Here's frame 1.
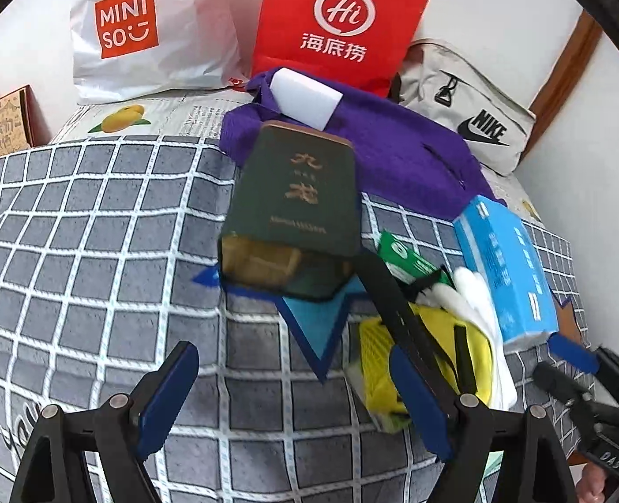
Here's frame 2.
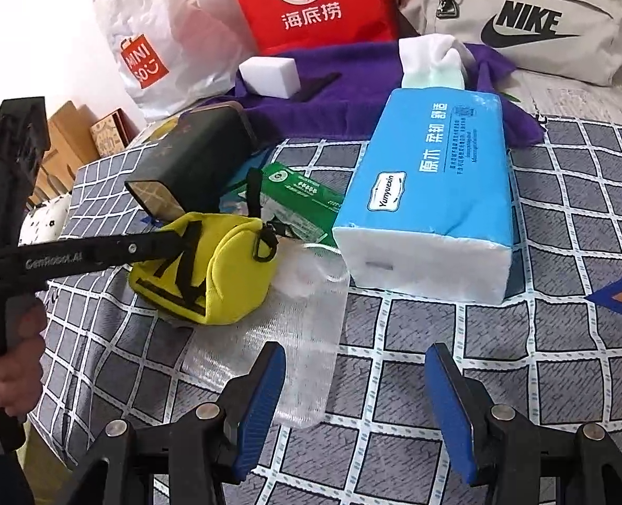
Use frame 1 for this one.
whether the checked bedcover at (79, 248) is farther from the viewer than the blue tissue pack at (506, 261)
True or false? false
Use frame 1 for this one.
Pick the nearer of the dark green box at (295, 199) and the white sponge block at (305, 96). The dark green box.
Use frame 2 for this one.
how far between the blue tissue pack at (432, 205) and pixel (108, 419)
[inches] 10.5 inches
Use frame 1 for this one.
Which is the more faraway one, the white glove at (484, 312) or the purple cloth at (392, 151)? The purple cloth is more distant.
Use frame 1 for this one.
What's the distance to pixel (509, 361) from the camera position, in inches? That's 8.2 inches.
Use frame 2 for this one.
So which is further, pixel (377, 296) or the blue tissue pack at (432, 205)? pixel (377, 296)
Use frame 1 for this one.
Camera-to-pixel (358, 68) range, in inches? Somewhere near 13.9 inches.
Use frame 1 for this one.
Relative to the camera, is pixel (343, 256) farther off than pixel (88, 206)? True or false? false
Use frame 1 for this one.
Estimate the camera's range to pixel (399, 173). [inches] It's 9.9 inches away.
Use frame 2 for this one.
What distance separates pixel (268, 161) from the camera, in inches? Roughly 12.3 inches from the viewpoint.
